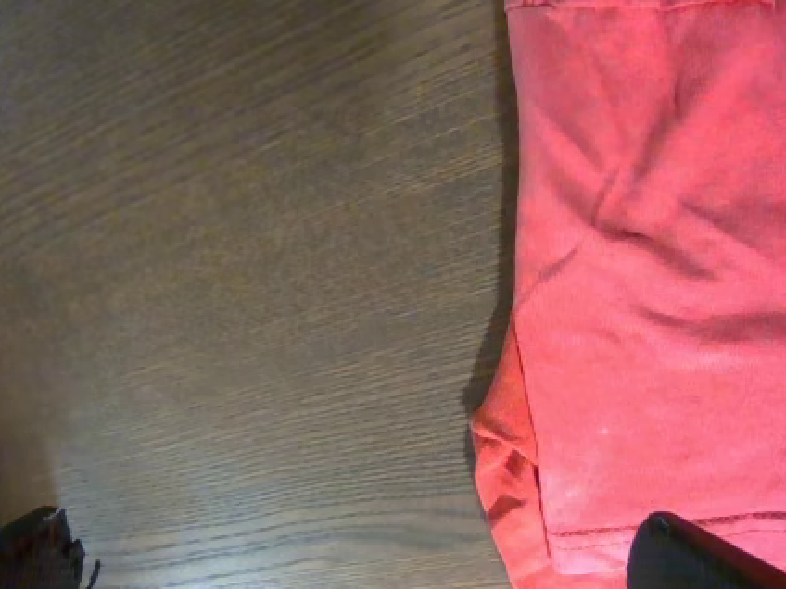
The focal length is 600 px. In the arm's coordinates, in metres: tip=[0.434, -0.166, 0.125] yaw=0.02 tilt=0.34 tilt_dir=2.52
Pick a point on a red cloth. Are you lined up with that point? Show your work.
Red cloth: pixel (722, 389)
Going straight down, the gripper lands at: (452, 336)
Offset right in the picture ≈ 0.088 m
Offset up in the picture ≈ -0.009 m
Picture right, in the arm's axes = (cos(yaw), sin(yaw)) = (cos(0.02), sin(0.02)) = (1.000, 0.020)
Picture up, in the arm's axes = (-sin(yaw), cos(yaw)) = (-0.020, 1.000)
Move = offset right × picture right + offset up × picture up = 0.088 × (1.000, 0.020) + (-0.009) × (-0.020, 1.000) = (0.088, -0.007) m
Goal = tip + move = (0.434, -0.166) + (0.088, -0.007) = (0.522, -0.173) m
Length of the move = √(0.088² + (-0.007)²) = 0.088 m
Lined up (within 0.02 m)? 0.088 ≥ 0.02, so no
